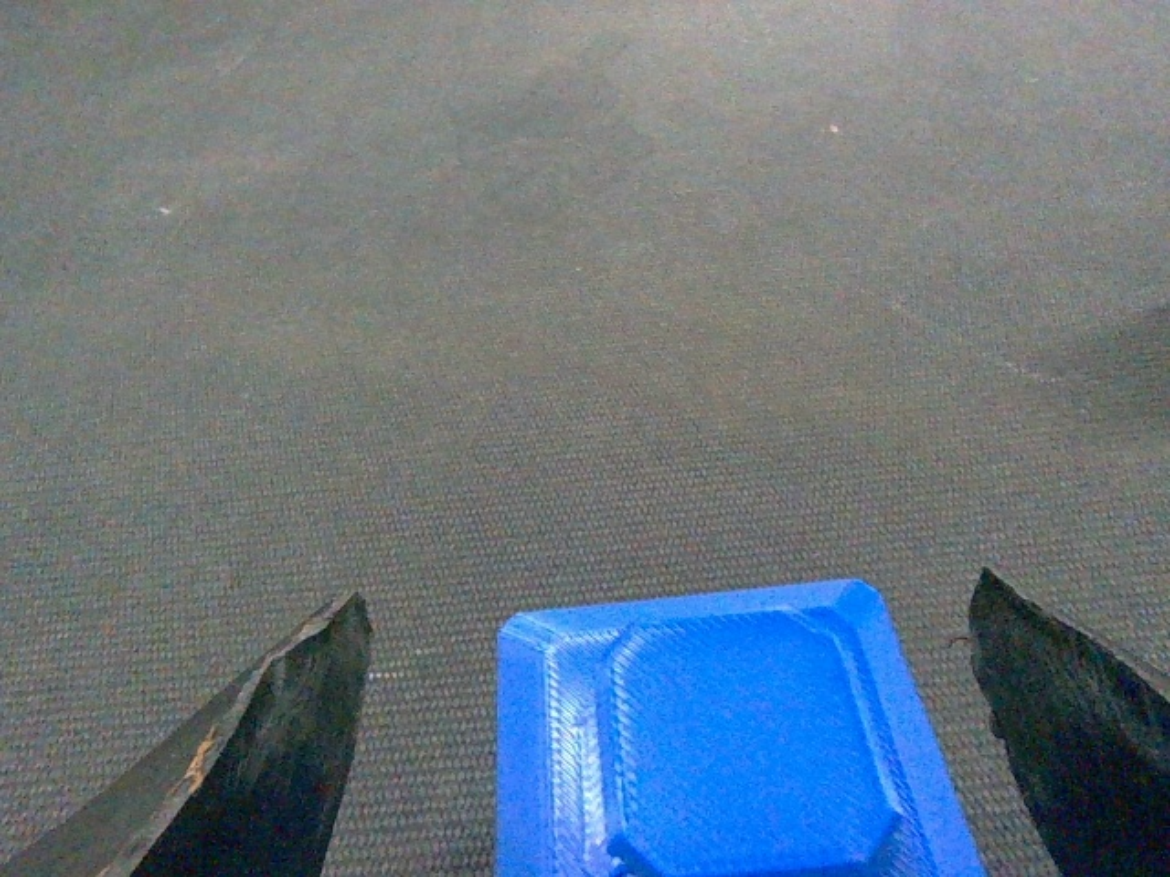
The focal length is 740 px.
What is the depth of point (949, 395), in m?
0.20
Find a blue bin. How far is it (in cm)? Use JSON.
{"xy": [713, 735], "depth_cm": 7.6}
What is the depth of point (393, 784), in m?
0.14
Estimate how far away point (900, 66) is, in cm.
35.6
